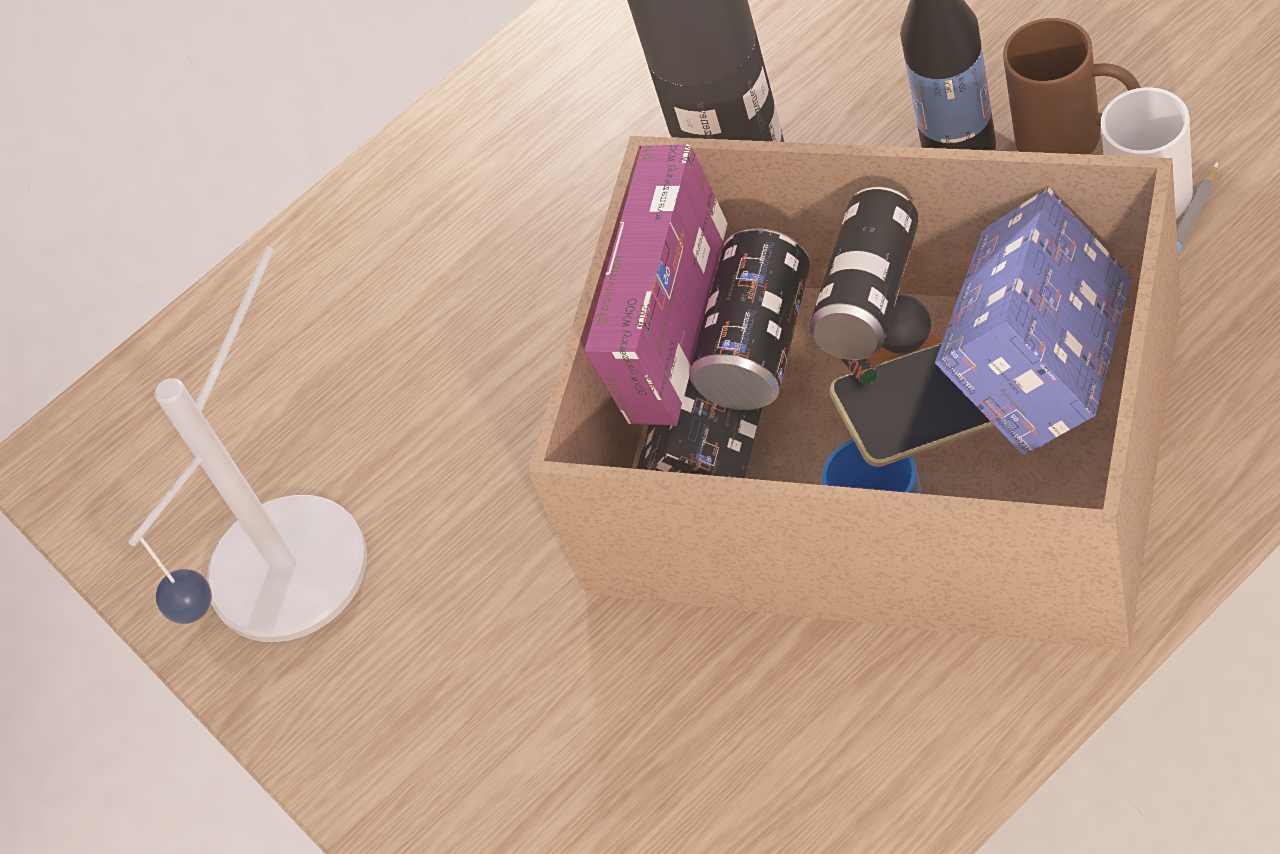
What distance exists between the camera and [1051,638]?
1.656 m

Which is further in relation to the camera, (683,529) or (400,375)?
(400,375)

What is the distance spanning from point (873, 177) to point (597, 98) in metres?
0.383

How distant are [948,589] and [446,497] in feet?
1.393

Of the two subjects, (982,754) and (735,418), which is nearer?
(982,754)

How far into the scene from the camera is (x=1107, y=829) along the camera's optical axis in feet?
7.996

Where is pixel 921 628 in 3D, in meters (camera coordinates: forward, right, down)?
(1.689, 0.200, 0.143)

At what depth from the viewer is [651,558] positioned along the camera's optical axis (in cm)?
169.6

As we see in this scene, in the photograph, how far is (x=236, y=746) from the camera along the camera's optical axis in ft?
5.778

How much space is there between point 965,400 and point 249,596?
567mm

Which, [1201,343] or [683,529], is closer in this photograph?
[683,529]

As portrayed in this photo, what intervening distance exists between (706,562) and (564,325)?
0.313 m

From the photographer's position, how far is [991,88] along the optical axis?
77.02 inches

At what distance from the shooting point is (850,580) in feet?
5.427

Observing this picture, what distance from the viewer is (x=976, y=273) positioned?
5.514 feet

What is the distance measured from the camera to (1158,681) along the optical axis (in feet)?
8.257

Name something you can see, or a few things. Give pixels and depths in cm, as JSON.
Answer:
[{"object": "box", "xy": [1035, 322], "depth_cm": 160.1}]

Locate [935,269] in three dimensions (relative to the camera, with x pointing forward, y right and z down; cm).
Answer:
(181.9, 22.6, -12.1)
